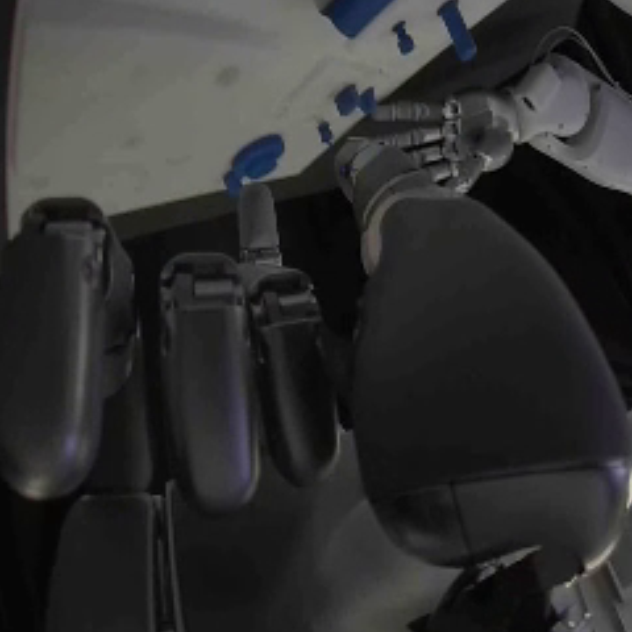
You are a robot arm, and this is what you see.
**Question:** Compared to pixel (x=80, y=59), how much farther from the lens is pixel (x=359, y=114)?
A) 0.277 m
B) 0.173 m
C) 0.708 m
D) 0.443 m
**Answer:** A

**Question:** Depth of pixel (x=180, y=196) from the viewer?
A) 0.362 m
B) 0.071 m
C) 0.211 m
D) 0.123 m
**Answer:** A

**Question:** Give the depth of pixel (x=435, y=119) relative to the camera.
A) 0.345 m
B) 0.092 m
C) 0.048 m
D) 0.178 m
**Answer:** A

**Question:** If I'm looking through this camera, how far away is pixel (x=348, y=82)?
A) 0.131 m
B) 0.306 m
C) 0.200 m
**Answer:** B

